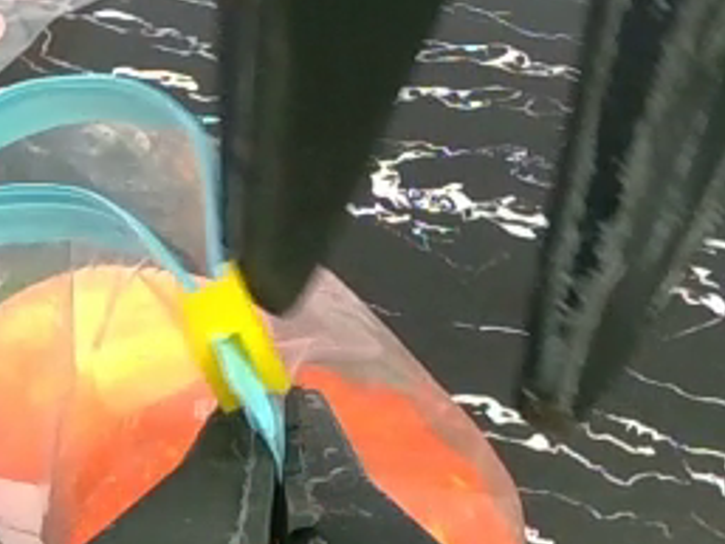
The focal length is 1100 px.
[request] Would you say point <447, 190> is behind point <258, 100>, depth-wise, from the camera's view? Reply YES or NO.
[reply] YES
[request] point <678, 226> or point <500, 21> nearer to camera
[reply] Point <678, 226>
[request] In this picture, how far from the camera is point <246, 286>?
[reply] 12.4 centimeters
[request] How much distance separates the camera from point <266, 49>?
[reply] 11.5 centimeters
